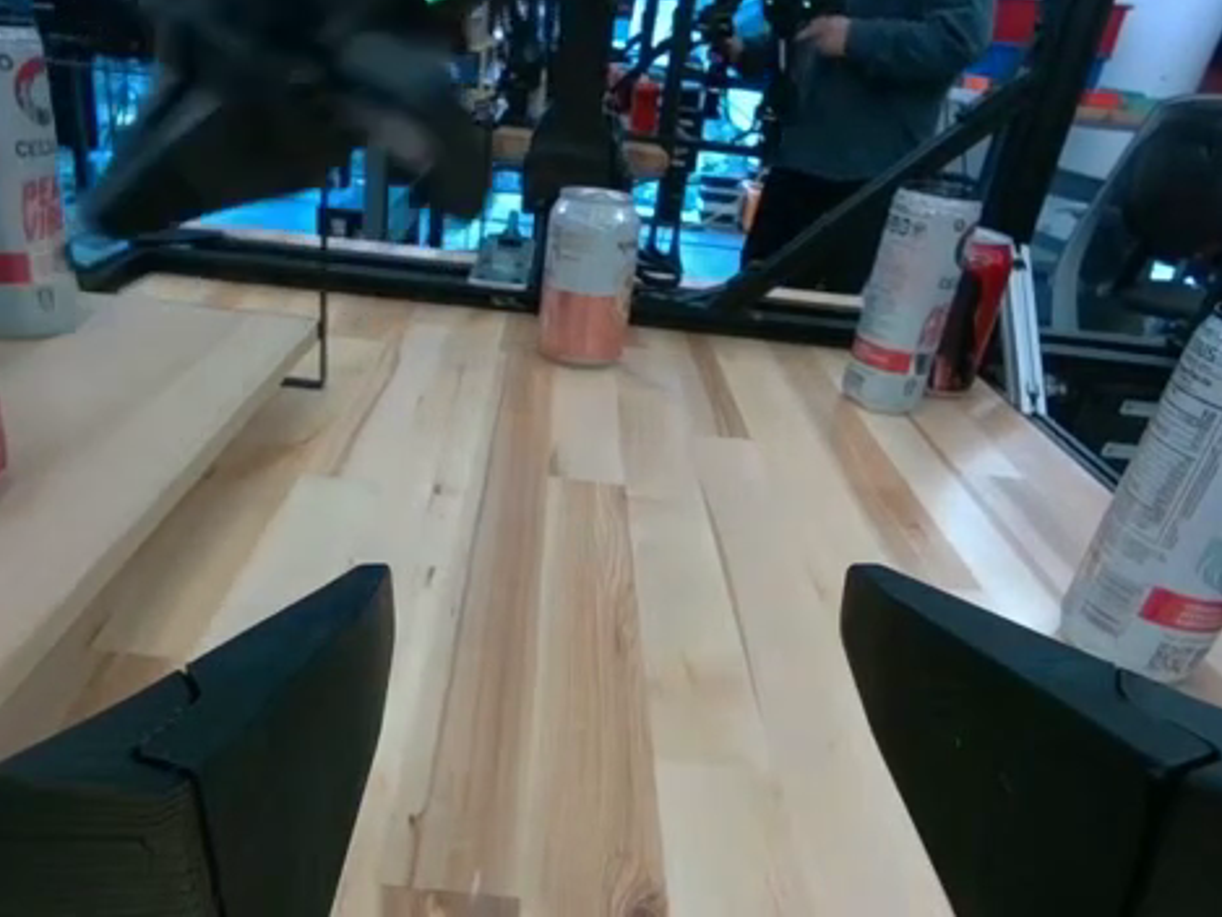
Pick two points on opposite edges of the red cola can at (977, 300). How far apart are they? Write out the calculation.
Actual size: about 11.9 cm
Endpoints: (952, 394), (995, 233)
Apparent size = sqrt((995 - 952)^2 + (394 - 233)^2) = 167 px
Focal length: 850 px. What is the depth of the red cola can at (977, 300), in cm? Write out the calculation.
Depth = focal length * actual size / apparent size = 850 * 11.9 / 167 = 60.6 cm
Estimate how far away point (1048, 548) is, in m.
0.454
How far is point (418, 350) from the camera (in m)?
0.621
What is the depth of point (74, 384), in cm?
40.8
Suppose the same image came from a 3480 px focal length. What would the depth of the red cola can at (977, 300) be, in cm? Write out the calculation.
Depth = focal length * actual size / apparent size = 3480 * 11.9 / 167 = 248.0 cm
